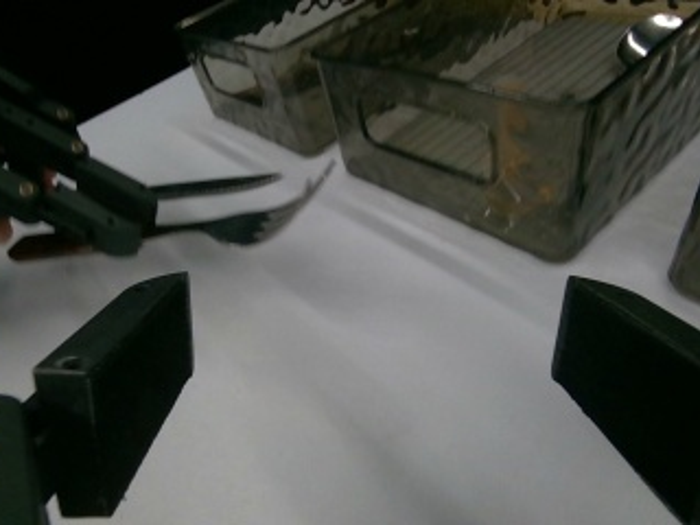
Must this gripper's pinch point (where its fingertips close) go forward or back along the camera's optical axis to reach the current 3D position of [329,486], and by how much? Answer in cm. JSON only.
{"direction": "forward", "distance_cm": 5.4}

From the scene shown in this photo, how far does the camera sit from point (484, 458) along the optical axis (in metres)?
0.162

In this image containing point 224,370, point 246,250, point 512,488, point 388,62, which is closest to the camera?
point 512,488

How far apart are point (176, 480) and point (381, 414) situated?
84 millimetres

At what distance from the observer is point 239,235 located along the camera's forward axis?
194 millimetres

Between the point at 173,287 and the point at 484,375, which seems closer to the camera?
the point at 173,287

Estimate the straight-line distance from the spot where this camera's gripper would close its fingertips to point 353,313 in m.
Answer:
0.109

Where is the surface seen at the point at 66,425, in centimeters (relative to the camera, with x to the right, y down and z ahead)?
(-3.8, 2.2, 6.1)

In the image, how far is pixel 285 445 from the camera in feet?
0.596

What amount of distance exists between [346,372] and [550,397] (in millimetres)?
77

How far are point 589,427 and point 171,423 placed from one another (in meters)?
0.162

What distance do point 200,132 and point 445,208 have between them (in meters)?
0.250

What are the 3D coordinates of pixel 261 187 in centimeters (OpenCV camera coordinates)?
(-6.0, -5.1, 31.6)

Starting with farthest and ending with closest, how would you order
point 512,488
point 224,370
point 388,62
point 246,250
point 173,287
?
1. point 388,62
2. point 246,250
3. point 224,370
4. point 512,488
5. point 173,287

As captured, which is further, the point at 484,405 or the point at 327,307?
the point at 327,307

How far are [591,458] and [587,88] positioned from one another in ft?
0.791

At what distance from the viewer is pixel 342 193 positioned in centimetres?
28.8

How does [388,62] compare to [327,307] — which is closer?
[327,307]

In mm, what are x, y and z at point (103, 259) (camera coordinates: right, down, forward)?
(-161, -2, 301)

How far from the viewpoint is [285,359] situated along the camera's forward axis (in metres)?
0.210

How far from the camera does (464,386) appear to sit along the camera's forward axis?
0.182 metres

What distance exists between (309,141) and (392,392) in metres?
0.191

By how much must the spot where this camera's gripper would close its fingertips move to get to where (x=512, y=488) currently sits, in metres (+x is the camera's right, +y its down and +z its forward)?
(0.049, 0.066, 0.041)

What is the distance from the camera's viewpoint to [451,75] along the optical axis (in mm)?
342

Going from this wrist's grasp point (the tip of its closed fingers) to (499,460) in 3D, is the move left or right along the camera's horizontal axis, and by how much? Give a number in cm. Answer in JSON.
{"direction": "right", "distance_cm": 4.7}

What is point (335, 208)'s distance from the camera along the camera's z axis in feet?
0.916

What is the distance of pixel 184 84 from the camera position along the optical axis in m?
0.496
